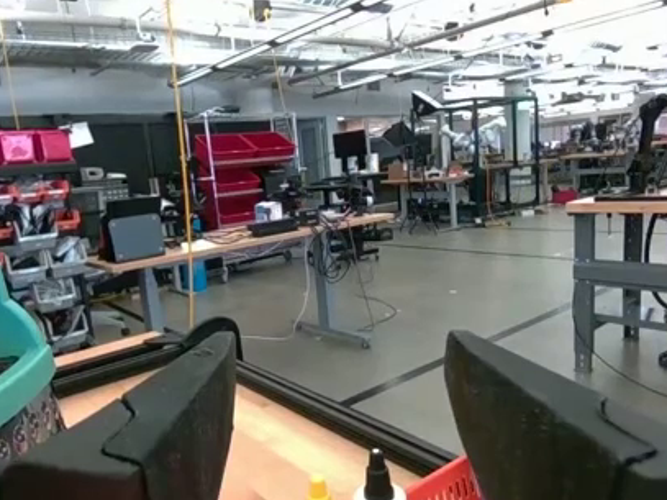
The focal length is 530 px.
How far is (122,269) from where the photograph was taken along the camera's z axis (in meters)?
2.13

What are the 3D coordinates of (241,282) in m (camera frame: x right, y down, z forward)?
(-0.892, 0.317, 5.034)

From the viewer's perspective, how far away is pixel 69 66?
4.59m

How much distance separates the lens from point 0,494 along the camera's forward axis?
0.03m

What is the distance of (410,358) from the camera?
115.22 inches

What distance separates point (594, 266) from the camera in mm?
2526

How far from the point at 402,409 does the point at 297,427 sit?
1.91 metres

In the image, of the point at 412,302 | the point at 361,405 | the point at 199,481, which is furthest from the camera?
the point at 412,302

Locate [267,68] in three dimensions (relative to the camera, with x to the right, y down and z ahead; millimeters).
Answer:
(-686, -1864, 5430)

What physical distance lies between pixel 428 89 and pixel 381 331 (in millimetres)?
3459

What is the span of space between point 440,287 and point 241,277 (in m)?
1.99

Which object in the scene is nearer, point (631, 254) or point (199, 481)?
point (199, 481)

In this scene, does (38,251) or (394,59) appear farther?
(394,59)

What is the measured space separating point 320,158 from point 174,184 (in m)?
1.55

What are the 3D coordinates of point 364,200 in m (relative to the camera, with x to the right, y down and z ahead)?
(0.186, -0.309, 3.395)

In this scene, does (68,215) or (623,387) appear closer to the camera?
(68,215)

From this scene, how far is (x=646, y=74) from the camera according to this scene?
551.3 cm

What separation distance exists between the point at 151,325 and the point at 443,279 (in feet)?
8.79

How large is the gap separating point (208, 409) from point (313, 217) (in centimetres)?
294.6

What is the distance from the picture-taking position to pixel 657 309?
2773 mm

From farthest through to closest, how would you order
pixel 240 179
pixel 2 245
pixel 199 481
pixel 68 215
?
pixel 240 179, pixel 68 215, pixel 2 245, pixel 199 481

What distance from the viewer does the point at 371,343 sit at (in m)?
3.20

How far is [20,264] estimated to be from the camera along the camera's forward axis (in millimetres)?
1999
